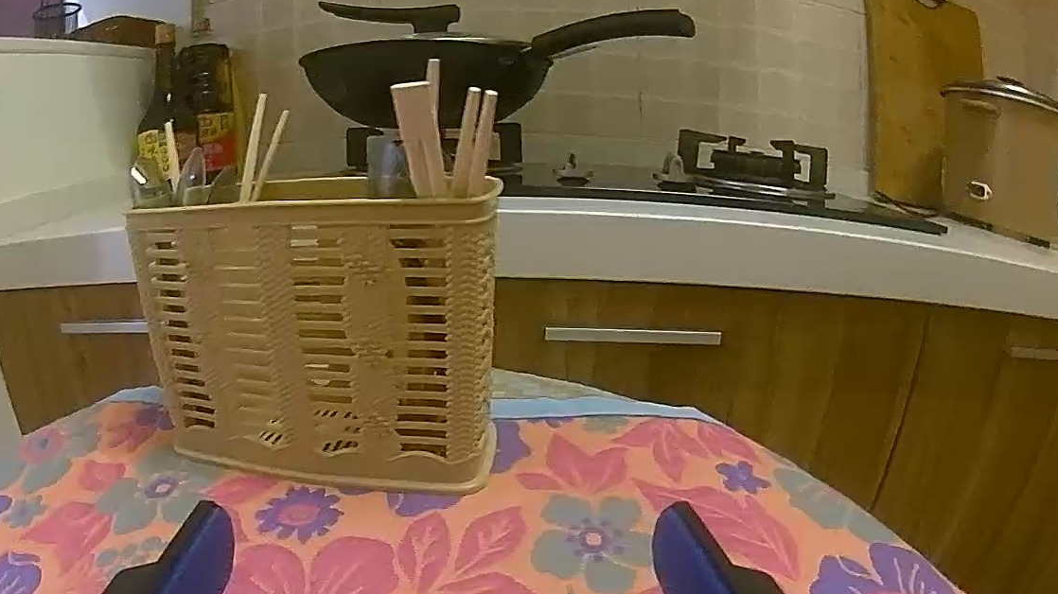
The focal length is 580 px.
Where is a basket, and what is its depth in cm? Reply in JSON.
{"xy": [321, 323], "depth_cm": 25.8}
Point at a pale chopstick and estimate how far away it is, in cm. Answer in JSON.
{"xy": [474, 97], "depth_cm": 19.8}
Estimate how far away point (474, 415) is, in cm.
27.3
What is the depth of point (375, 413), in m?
0.275
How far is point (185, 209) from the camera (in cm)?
24.4
